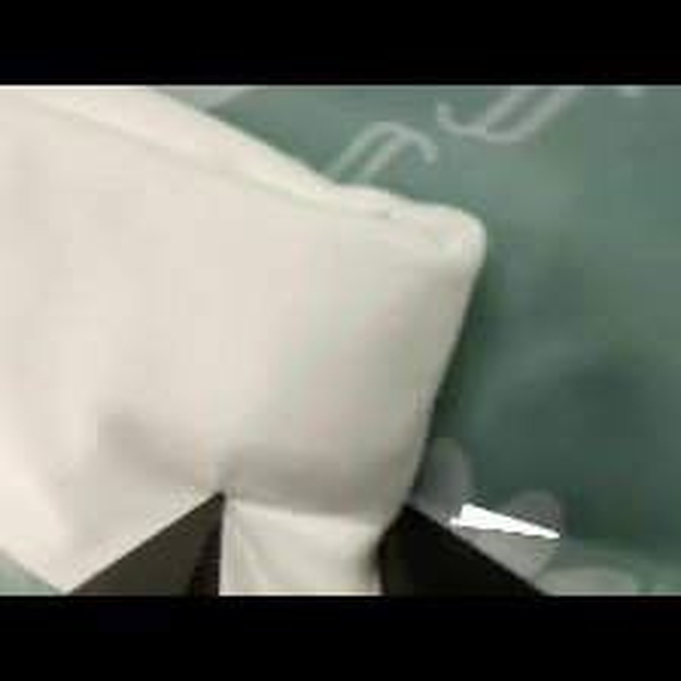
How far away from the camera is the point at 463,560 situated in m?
0.146

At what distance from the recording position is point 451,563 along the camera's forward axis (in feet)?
0.478
